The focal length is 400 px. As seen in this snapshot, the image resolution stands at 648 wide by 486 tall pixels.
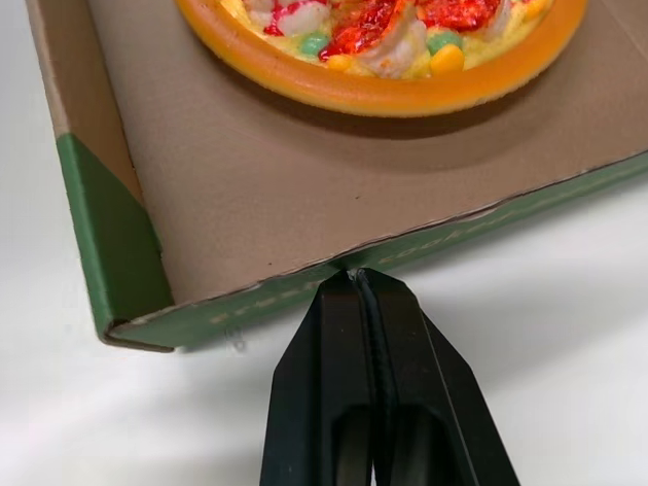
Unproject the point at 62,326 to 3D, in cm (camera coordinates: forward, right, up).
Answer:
(12.5, -8.1, -2.6)

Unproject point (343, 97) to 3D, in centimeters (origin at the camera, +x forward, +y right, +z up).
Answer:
(13.0, 0.6, 4.7)

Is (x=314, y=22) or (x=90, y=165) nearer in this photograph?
(x=90, y=165)

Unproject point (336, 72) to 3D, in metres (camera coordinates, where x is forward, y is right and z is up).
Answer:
(0.132, 0.004, 0.056)

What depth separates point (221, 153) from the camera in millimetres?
145

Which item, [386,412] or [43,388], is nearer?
[386,412]

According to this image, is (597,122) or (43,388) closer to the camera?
(43,388)

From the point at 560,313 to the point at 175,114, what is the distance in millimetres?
154

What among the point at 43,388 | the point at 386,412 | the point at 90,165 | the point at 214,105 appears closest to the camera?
the point at 386,412

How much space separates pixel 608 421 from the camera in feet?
0.411

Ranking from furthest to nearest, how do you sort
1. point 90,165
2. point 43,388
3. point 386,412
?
point 43,388
point 90,165
point 386,412

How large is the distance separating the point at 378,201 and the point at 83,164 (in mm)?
89

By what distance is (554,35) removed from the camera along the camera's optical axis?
0.473 feet

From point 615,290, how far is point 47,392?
0.615 ft

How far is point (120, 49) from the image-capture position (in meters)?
0.156

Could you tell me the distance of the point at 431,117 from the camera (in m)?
0.153

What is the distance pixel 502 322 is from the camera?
0.134 m

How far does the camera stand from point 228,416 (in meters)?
0.118

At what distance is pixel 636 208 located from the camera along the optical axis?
0.153 metres

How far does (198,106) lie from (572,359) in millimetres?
158

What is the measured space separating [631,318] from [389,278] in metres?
0.107

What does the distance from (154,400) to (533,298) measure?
127 mm

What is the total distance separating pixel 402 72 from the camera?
5.30 inches
